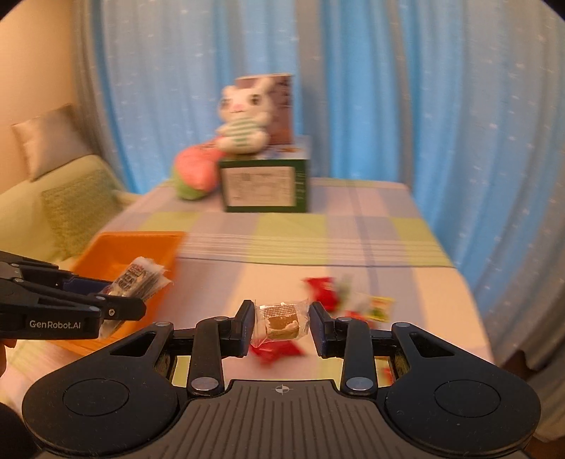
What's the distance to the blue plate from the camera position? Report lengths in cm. I don't see any blue plate in this image.
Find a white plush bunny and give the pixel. (244, 120)
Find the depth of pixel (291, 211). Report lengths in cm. around 60.0 cm
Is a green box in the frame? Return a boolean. true
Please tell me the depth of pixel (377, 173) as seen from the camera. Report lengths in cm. around 82.5 cm
